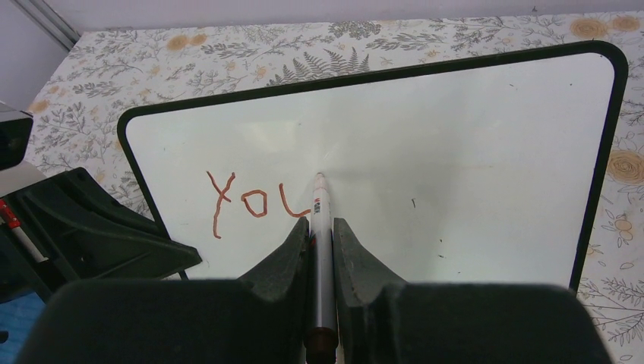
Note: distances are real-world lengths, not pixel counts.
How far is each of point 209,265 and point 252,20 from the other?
0.451 meters

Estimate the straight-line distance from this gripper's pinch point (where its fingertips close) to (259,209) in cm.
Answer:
9.5

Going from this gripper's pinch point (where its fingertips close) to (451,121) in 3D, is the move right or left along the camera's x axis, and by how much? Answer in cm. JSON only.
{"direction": "right", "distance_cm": 7.5}

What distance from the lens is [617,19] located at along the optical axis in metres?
0.413

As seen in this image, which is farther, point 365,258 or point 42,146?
point 42,146

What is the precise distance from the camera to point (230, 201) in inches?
9.12

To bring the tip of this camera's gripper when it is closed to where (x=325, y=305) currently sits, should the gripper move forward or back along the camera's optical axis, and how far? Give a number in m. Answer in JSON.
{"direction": "back", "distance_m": 0.060}

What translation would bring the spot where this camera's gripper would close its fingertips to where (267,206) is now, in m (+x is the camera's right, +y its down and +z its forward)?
(-0.039, -0.004, 0.081)

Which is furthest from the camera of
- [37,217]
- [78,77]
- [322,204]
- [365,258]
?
[78,77]

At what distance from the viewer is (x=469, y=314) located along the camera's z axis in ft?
0.106

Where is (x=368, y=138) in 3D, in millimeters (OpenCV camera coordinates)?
(27, -29, 203)

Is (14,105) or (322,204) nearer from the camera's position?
(322,204)

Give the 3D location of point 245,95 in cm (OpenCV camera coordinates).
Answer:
(-4.8, -5.4, 19.9)

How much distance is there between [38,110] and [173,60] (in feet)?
0.821

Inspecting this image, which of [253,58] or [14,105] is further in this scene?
[14,105]

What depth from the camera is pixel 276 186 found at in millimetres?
223

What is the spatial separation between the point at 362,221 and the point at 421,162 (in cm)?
5.8

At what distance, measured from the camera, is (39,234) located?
0.220 metres

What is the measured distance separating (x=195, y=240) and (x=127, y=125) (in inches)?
3.69

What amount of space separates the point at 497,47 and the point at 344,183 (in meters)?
0.351

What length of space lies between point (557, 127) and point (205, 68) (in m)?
0.491

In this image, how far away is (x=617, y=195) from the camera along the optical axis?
31.4cm

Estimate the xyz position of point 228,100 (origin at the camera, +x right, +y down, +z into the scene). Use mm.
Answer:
(-59, -52, 201)

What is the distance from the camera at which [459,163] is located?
0.205m

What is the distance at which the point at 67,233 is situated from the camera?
0.230 m

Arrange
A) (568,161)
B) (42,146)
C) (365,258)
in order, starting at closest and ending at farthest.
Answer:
(365,258) → (568,161) → (42,146)

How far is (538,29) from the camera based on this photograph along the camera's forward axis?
1.412 feet
